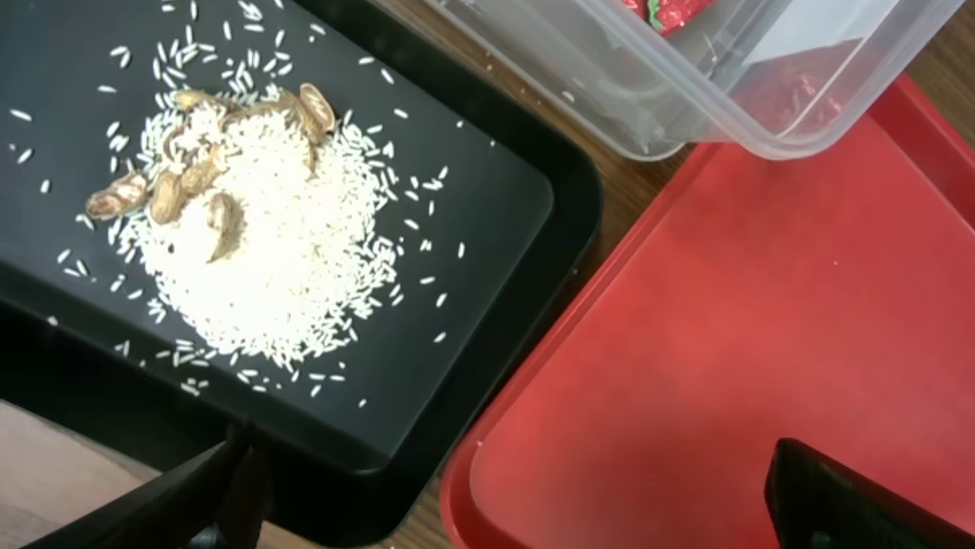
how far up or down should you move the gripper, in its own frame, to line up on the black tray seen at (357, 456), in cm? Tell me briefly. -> Go 10.9 cm down.
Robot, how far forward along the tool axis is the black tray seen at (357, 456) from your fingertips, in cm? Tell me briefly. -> 11.3 cm along the approach axis.
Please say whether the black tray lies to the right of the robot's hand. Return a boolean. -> false
